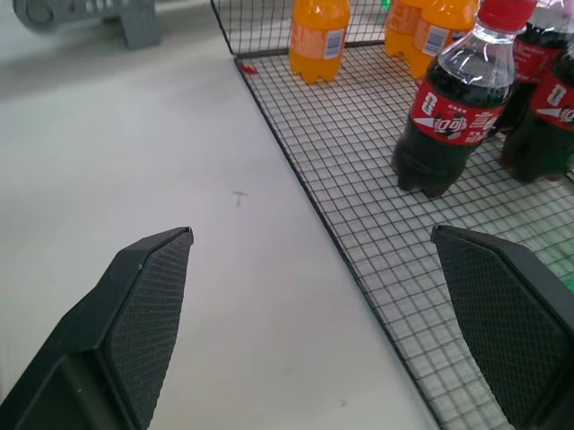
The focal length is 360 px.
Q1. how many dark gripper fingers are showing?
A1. two

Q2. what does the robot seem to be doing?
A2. it looks like it's picking up or arranging drinks on a mesh rack.

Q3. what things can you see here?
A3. drink bottles, a wire mesh rack, a white surface and gripper fingers

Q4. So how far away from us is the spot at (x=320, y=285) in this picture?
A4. Approximately 25.3cm

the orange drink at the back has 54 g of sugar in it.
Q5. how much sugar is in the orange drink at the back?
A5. 54 g

